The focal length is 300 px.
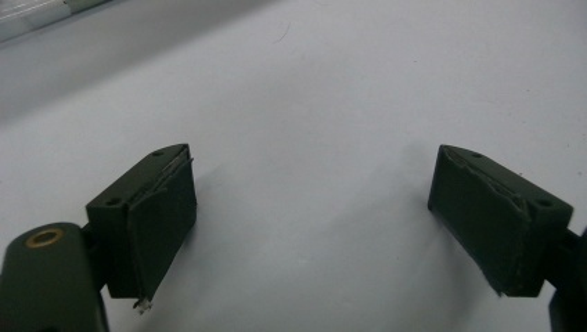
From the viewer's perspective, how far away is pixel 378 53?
13.5 centimetres

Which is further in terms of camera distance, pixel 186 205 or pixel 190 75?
pixel 190 75

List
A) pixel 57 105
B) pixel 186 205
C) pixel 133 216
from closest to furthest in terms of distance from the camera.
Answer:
pixel 133 216 < pixel 186 205 < pixel 57 105

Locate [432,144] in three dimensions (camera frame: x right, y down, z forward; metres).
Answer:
(0.054, -0.008, 0.116)

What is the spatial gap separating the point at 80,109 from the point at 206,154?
0.06 meters

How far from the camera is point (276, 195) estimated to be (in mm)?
106

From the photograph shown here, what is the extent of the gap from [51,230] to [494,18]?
0.19 m

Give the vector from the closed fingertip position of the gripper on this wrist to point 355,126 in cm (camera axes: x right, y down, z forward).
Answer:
(1.4, -1.8, 0.7)

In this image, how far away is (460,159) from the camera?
0.08 metres

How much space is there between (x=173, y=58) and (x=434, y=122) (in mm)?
113

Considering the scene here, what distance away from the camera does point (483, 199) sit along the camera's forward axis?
70 mm

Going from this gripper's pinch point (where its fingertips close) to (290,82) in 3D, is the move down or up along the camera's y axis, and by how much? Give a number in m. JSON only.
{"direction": "up", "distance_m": 0.037}

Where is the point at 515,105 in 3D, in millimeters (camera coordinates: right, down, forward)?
(93, -25, 124)

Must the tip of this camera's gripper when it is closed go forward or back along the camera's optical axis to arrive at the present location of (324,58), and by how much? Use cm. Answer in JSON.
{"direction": "forward", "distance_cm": 2.2}

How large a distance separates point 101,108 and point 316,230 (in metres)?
0.10

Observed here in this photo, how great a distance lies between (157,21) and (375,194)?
0.13 m

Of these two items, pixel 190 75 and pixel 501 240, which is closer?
pixel 501 240

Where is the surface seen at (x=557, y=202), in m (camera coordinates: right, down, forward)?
(0.052, 0.007, 0.059)

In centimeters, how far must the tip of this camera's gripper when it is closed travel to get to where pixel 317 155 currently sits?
0.6

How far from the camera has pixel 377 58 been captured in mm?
134

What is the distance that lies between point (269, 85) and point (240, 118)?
20mm

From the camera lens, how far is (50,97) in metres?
0.12

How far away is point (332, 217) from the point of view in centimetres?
10.3

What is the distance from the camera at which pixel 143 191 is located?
68 mm

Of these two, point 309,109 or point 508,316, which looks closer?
point 508,316

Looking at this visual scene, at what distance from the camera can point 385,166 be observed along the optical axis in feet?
0.37

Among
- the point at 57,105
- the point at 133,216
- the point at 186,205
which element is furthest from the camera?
the point at 57,105
